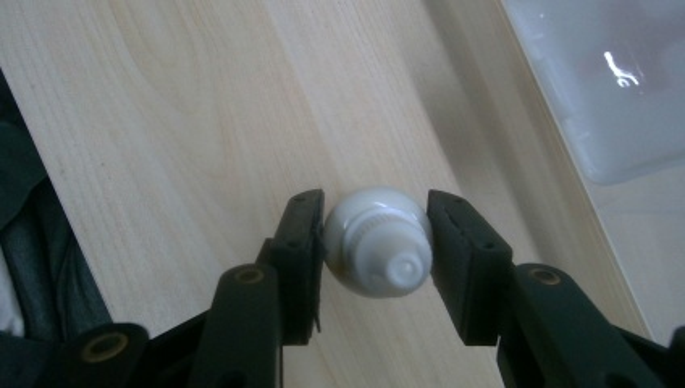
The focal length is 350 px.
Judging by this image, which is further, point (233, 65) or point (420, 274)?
point (233, 65)

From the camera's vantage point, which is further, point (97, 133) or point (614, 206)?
point (614, 206)

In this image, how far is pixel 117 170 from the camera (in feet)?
0.472

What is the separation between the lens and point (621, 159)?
104 mm

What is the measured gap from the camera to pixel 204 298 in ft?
0.477

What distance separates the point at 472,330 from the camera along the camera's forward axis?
0.077 metres

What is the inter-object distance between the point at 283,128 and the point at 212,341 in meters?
0.111

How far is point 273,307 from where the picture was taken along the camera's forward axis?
6.1cm

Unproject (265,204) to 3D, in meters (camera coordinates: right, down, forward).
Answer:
(-0.032, 0.004, 0.150)

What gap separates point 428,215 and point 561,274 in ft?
0.131

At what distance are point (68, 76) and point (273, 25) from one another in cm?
8.8

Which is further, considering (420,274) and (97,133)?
(97,133)

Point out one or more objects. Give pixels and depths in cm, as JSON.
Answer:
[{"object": "small white tube-like container", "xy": [375, 241], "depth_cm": 8.1}, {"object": "box", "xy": [614, 80], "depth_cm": 10.4}]

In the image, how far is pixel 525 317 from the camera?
6.2 cm

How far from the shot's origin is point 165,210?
14.5cm

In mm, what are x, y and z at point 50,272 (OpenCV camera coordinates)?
(-190, 51, 227)

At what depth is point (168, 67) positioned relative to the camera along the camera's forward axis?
14.8 cm

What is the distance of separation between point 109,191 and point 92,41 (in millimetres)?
64
